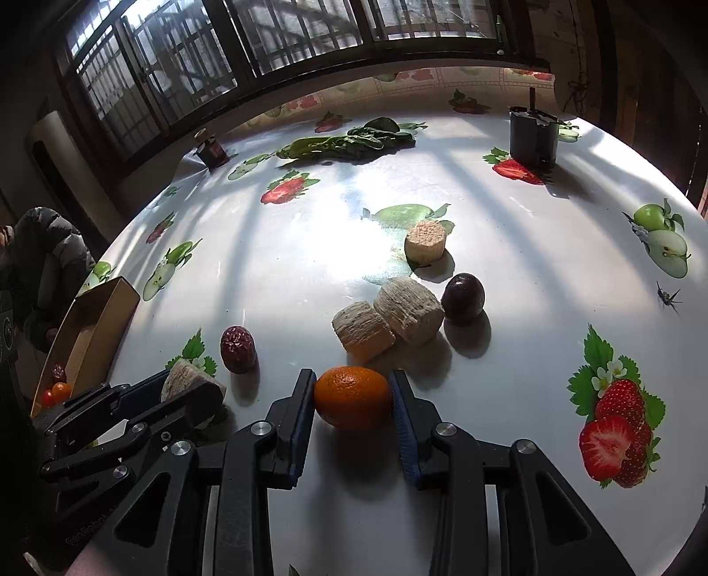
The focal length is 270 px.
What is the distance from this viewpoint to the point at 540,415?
96mm

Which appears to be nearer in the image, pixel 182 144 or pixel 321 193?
pixel 321 193

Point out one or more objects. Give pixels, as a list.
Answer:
- cardboard box (95, 330)
- red date (59, 373)

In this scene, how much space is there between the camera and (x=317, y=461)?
0.114 meters

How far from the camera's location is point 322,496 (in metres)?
0.102

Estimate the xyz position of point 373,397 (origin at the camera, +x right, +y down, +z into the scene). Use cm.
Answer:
(0.9, 3.5, 10.0)

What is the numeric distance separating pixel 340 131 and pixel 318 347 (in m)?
0.409

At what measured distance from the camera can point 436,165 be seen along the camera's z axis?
0.246m

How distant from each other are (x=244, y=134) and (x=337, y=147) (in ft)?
1.257

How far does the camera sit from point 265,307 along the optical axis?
182mm

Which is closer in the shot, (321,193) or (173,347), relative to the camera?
(173,347)

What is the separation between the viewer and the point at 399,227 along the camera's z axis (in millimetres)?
197

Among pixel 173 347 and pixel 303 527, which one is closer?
pixel 303 527

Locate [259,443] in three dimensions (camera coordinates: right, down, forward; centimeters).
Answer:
(-2.7, 4.0, 6.9)

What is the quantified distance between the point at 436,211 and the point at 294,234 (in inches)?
4.75

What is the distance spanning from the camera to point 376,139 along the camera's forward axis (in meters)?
0.286

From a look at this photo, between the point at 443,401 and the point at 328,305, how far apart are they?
0.089 metres

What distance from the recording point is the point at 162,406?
0.316 feet
